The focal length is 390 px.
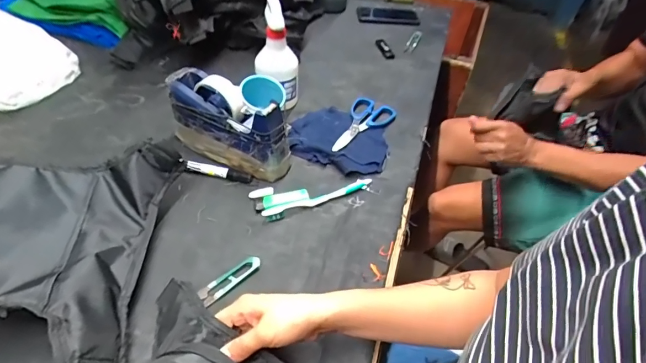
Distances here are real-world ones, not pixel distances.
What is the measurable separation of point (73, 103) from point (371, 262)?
2.023ft

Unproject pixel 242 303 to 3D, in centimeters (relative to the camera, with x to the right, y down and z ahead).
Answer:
(-8.2, 12.5, 39.3)

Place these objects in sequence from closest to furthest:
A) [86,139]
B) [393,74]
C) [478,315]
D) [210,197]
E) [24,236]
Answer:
[478,315], [24,236], [210,197], [86,139], [393,74]

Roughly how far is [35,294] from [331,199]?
1.216 ft

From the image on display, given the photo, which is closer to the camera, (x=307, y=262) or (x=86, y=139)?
(x=307, y=262)

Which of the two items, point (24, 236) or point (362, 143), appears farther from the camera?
point (362, 143)

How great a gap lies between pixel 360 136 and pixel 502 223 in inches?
16.29

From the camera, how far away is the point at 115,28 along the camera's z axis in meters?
0.828

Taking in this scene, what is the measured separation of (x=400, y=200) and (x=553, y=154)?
1.191ft

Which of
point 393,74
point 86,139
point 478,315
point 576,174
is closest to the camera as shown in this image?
point 478,315

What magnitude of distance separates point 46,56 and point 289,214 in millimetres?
611

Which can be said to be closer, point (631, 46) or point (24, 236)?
point (24, 236)

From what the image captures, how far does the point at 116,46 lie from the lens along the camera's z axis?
0.821 m

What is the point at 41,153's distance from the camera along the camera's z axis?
0.629 m

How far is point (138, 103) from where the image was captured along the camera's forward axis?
2.392 feet

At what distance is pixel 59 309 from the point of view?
1.239 ft

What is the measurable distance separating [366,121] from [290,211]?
244 millimetres

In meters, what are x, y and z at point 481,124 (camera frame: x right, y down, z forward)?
(0.306, -0.109, 0.743)

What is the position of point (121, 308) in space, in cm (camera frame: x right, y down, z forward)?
(-22.2, 13.9, 42.4)

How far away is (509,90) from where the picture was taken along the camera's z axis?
2.556 ft

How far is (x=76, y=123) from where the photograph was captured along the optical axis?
677 mm

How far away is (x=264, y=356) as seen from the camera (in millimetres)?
396

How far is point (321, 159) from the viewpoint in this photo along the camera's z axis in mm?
638
